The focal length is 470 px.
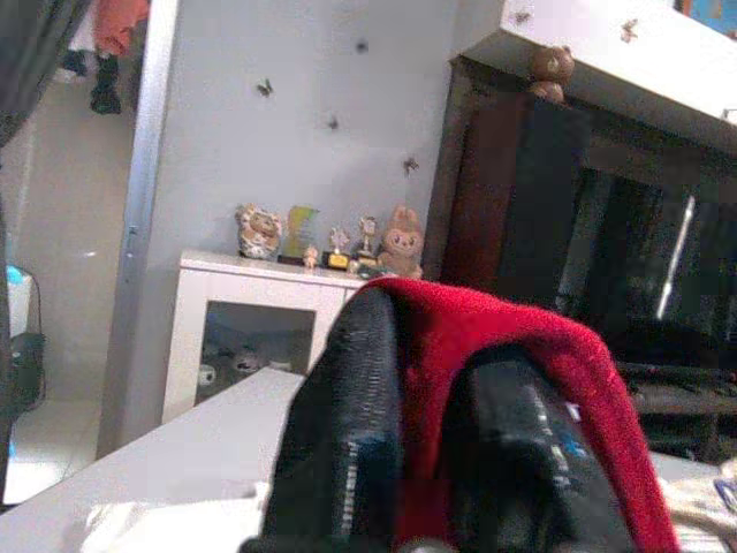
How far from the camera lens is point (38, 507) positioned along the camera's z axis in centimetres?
40.3

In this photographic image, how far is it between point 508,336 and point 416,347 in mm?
15

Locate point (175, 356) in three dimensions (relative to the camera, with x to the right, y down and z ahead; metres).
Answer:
(-0.411, 0.167, 1.005)

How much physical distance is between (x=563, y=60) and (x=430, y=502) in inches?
61.32

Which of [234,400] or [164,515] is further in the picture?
[234,400]

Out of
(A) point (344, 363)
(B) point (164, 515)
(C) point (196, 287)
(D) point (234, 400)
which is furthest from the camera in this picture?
(C) point (196, 287)

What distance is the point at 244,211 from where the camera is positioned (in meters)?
1.348

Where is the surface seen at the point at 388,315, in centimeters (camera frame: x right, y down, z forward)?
(0.3, 0.6, 7.5)

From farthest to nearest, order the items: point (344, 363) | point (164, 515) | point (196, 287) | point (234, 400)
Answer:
point (196, 287) → point (234, 400) → point (164, 515) → point (344, 363)

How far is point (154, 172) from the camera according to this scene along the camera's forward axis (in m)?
1.295

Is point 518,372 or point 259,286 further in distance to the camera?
point 259,286

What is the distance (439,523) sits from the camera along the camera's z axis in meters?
0.066

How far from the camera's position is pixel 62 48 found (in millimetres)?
1087

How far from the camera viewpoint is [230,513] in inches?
15.21

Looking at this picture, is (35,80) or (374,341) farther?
(35,80)

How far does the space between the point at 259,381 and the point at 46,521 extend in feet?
1.514

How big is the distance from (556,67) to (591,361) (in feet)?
4.998

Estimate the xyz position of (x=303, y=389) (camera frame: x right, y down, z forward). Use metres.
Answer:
(-0.009, 0.015, 0.064)

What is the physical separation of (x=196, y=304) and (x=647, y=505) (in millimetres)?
1019

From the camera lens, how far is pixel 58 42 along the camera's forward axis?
3.519ft

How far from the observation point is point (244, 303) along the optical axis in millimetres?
1047

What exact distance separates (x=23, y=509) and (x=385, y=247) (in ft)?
3.892

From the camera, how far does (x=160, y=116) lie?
4.222 feet
